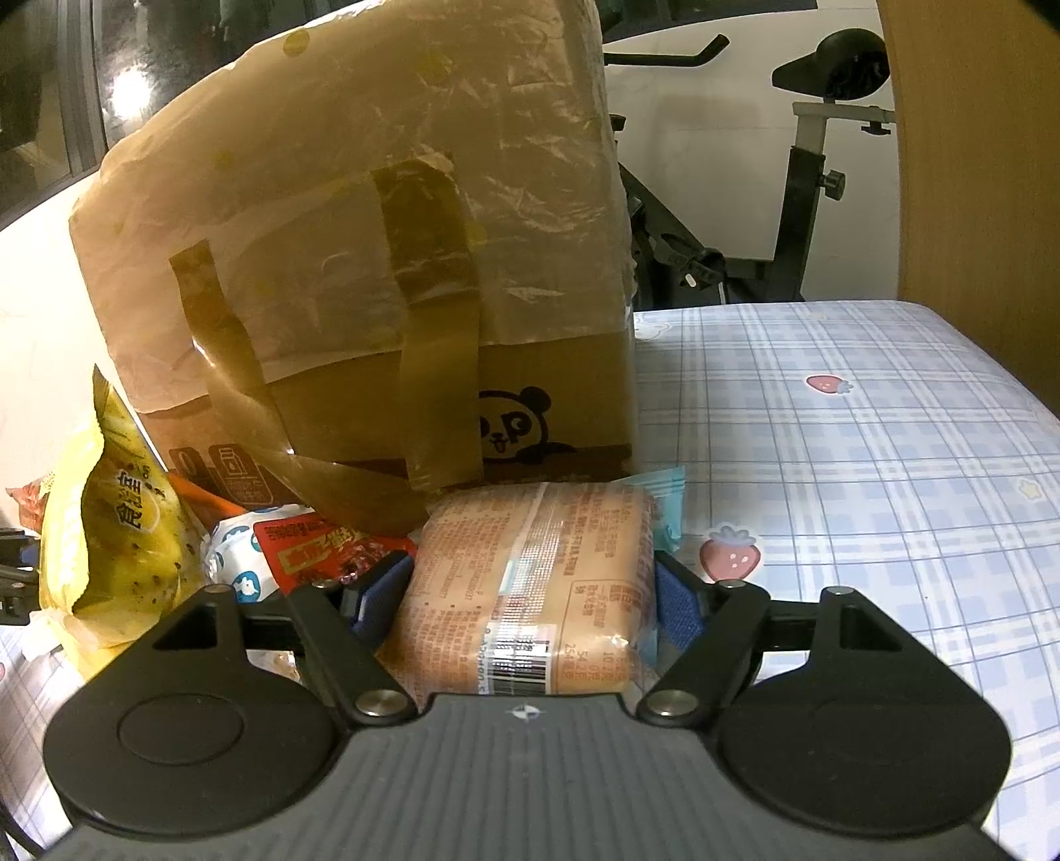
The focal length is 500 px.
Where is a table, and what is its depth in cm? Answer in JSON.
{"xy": [862, 464], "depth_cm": 20.8}
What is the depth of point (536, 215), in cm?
14.9
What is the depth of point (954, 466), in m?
0.186
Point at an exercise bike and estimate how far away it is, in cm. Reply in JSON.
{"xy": [809, 166], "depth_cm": 66.7}
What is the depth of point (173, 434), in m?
0.238
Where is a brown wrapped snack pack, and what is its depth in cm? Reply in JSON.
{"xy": [530, 563], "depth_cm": 11.9}
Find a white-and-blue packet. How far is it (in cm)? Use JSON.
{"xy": [231, 563], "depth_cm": 18.5}
